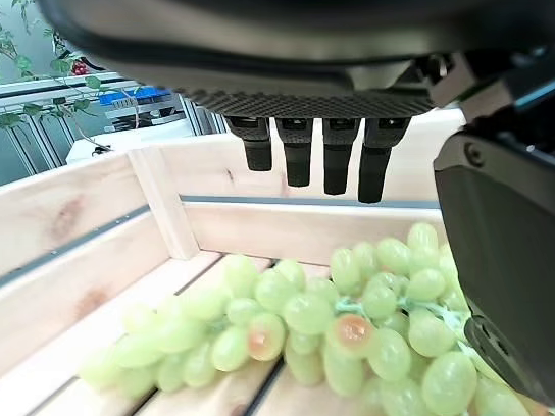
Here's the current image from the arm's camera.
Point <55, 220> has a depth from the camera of 12 inches.
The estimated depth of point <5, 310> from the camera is 11 inches.
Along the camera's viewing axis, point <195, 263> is 14 inches out.
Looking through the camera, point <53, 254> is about 12 inches away.
